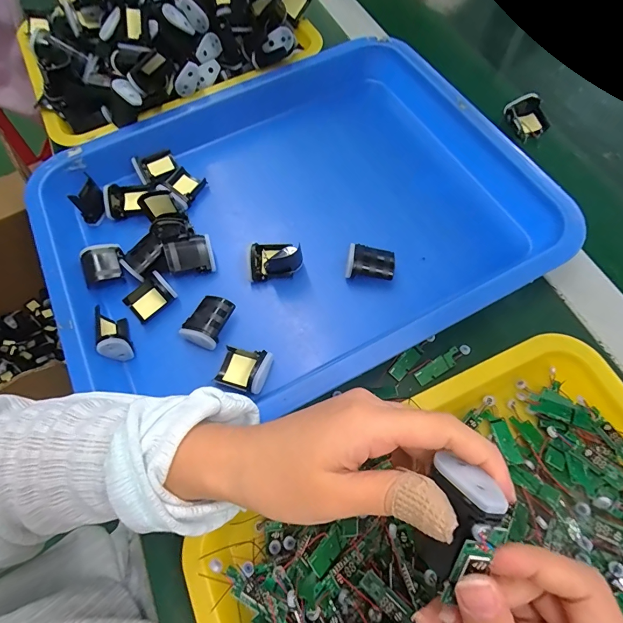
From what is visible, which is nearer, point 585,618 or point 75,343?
point 585,618

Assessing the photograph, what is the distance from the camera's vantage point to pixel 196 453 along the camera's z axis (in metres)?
0.19

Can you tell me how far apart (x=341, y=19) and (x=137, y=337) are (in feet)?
1.73

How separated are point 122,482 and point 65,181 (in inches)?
12.92

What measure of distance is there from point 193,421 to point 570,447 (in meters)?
0.26

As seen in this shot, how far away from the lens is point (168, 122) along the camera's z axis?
15.14 inches

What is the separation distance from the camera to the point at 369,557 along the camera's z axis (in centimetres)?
24.0

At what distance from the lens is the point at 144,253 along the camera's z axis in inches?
13.35

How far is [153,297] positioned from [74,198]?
124 mm

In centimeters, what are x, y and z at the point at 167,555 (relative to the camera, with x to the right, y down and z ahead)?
(-10.5, 17.8, 26.9)

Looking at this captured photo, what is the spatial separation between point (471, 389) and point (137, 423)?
22.7 centimetres

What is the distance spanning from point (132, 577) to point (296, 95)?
51.5 centimetres

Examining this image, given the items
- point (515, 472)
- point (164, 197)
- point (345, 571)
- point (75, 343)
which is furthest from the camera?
point (164, 197)

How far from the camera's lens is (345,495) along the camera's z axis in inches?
6.23

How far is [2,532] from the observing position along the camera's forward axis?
21.0 centimetres

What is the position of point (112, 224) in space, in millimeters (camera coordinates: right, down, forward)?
(-209, -91, 389)

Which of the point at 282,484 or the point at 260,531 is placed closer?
the point at 282,484

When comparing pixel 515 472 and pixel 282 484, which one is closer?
pixel 282 484

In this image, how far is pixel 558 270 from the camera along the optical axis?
13.19 inches

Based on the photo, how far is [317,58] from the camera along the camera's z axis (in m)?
0.42

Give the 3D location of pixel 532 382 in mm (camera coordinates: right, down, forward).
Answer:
(181, 58, 303)

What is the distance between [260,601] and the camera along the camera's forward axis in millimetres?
212

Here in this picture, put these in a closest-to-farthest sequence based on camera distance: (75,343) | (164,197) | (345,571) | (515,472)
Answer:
(345,571), (515,472), (75,343), (164,197)
